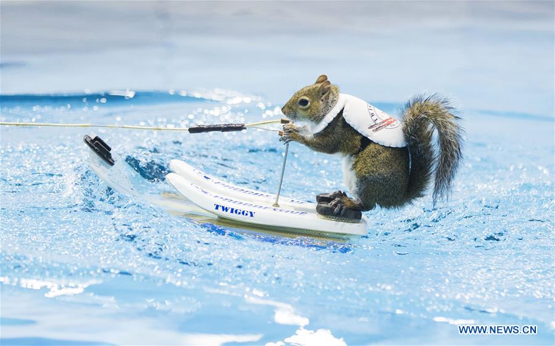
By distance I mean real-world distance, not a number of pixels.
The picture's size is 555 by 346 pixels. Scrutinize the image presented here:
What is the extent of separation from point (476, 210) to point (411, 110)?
39.9 inches

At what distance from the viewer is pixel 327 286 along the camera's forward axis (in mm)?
2869

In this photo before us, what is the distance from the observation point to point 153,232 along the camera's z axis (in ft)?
10.3

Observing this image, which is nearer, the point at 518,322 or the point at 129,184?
the point at 518,322

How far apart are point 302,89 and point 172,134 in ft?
7.08

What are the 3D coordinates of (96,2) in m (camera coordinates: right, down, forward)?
(-2.23, -2.10, 8.57)

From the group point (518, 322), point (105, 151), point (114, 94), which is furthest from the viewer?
point (114, 94)

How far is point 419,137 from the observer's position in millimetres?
3053

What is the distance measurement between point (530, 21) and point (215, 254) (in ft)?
22.0

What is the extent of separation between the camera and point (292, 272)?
115 inches

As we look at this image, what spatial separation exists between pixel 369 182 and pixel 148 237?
1.01 m

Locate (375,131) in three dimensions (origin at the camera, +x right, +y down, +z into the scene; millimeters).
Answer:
(432, -185, 3080)

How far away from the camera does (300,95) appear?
10.4ft

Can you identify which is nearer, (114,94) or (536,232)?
(536,232)

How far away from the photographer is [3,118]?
5.66 m

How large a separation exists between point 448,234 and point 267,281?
1097 millimetres

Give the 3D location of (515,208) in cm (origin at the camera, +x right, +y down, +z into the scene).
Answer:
(133, 20, 390)

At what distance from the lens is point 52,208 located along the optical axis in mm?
3414

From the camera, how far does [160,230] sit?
315 centimetres

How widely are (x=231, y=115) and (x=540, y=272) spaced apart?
3.22m

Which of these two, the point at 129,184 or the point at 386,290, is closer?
the point at 386,290

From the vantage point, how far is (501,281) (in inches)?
119

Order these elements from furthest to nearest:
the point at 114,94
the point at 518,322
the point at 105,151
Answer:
the point at 114,94
the point at 105,151
the point at 518,322
